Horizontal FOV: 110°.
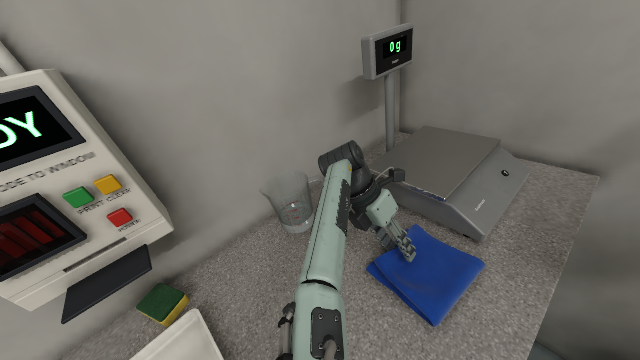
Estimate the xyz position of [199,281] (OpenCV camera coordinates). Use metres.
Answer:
(-0.305, 0.256, 0.574)

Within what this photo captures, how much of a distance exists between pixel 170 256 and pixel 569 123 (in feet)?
3.605

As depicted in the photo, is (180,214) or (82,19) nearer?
(82,19)

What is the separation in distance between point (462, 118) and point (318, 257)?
84.2cm

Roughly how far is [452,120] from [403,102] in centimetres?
20.9

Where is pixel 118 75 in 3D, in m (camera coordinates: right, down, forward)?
(-0.354, -0.183, 0.399)

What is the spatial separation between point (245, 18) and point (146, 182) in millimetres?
411

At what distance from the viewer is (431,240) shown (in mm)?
518

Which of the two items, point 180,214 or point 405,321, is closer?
point 405,321

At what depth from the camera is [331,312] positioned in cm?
16.6

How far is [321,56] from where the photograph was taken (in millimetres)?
647

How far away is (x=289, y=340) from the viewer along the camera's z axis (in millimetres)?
167

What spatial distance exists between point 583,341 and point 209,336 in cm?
135.5

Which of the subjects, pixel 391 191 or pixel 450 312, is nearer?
pixel 450 312

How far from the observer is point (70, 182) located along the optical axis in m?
0.334

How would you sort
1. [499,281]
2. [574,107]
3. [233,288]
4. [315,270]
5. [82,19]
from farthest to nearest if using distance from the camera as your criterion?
[574,107]
[233,288]
[499,281]
[82,19]
[315,270]

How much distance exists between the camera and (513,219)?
54.6 cm

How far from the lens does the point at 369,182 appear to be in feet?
1.265

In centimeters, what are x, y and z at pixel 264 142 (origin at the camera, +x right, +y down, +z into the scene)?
(-15.3, -10.3, 62.5)

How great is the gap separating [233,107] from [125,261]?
1.219 ft

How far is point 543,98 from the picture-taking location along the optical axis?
62.4cm

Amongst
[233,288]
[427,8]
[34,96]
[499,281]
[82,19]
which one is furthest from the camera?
[427,8]

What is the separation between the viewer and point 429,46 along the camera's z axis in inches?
30.43
